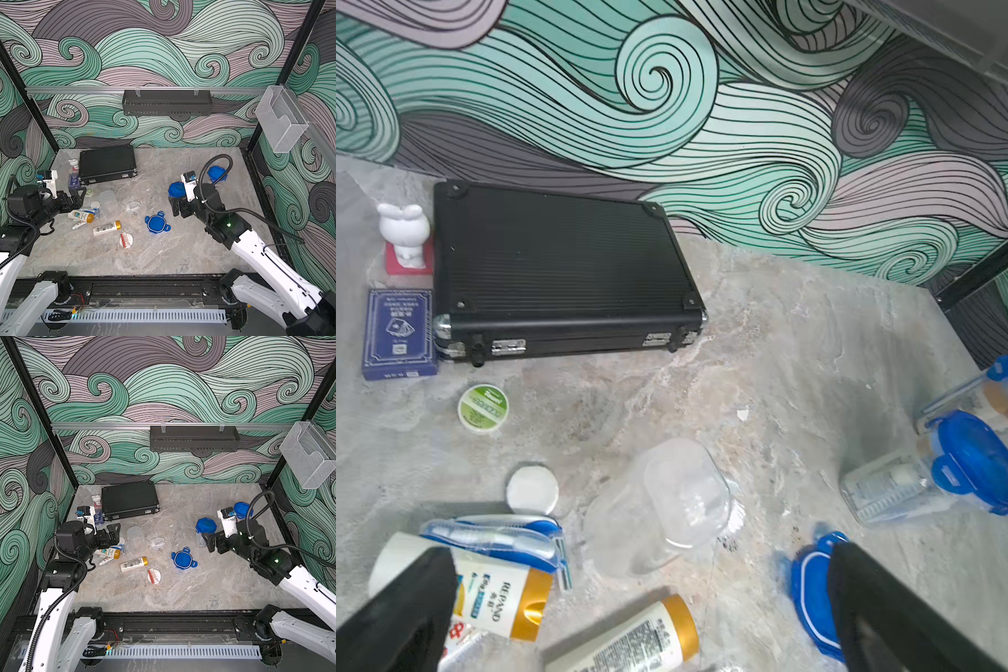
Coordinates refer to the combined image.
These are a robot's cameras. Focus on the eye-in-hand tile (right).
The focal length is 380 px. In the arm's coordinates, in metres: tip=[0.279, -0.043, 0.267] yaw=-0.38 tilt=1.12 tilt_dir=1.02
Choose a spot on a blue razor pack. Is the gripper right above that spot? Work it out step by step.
Blue razor pack: at (494, 535)
Going straight down, the gripper lands at: (539, 607)
Offset right in the image: about -0.040 m
Offset up in the image: about 0.043 m
Image right, in the arm's axes = (cos(yaw), sin(yaw)) = (cos(-0.38), sin(-0.38)) = (0.929, -0.371)
Image up, in the arm's axes = (-sin(yaw), cos(yaw)) = (0.371, 0.929)
Move = offset right * image right + offset up * image up = -0.040 * (0.929, -0.371) + 0.043 * (0.371, 0.929) = (-0.021, 0.055) m
Goal = tip + move = (0.279, -0.043) + (-0.021, 0.055) = (0.258, 0.012) m
Distance to move = sqrt((-0.021)^2 + 0.055^2) = 0.059 m
Lined up (within 0.02 m)? 0.059 >= 0.02, so no
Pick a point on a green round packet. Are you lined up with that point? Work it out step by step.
Green round packet: at (483, 408)
Going straight down, the gripper lands at: (539, 607)
Offset right in the image: about -0.073 m
Offset up in the image: about 0.153 m
Image right, in the arm's axes = (cos(yaw), sin(yaw)) = (cos(-0.38), sin(-0.38)) = (0.929, -0.371)
Image up, in the arm's axes = (-sin(yaw), cos(yaw)) = (0.371, 0.929)
Move = offset right * image right + offset up * image up = -0.073 * (0.929, -0.371) + 0.153 * (0.371, 0.929) = (-0.011, 0.169) m
Goal = tip + move = (0.279, -0.043) + (-0.011, 0.169) = (0.268, 0.126) m
Distance to move = sqrt((-0.011)^2 + 0.169^2) = 0.169 m
Lined up (within 0.02 m)? 0.169 >= 0.02, so no
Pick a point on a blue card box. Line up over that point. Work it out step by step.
Blue card box: at (398, 334)
Going straight down, the gripper lands at: (539, 607)
Offset right in the image: about -0.161 m
Offset up in the image: about 0.207 m
Image right, in the arm's axes = (cos(yaw), sin(yaw)) = (cos(-0.38), sin(-0.38)) = (0.929, -0.371)
Image up, in the arm's axes = (-sin(yaw), cos(yaw)) = (0.371, 0.929)
Move = offset right * image right + offset up * image up = -0.161 * (0.929, -0.371) + 0.207 * (0.371, 0.929) = (-0.073, 0.252) m
Goal = tip + move = (0.279, -0.043) + (-0.073, 0.252) = (0.206, 0.209) m
Distance to move = sqrt((-0.073)^2 + 0.252^2) = 0.262 m
Lined up before the move (within 0.02 m)? 0.262 >= 0.02, so no
